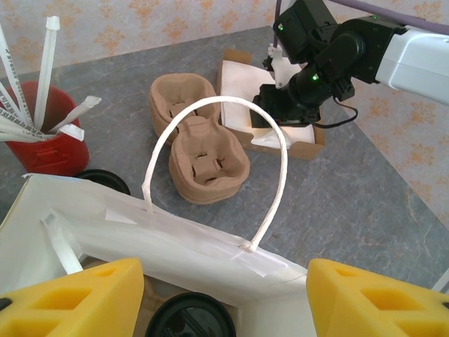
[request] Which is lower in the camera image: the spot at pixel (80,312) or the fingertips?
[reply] the spot at pixel (80,312)
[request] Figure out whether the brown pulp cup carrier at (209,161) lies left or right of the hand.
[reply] left
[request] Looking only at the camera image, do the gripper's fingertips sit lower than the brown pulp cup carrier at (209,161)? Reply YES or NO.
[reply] YES
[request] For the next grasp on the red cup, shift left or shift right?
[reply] left
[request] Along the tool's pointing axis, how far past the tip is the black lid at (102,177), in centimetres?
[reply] 26.7 centimetres
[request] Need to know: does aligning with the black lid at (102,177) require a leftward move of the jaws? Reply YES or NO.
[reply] YES
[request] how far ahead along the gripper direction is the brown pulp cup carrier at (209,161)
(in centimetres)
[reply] 33.4 centimetres
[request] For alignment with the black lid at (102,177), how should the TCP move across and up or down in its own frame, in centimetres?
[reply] left 17.1 centimetres / down 10.5 centimetres
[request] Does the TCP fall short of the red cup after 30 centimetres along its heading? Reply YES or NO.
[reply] NO
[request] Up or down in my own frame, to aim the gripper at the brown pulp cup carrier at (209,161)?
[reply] down
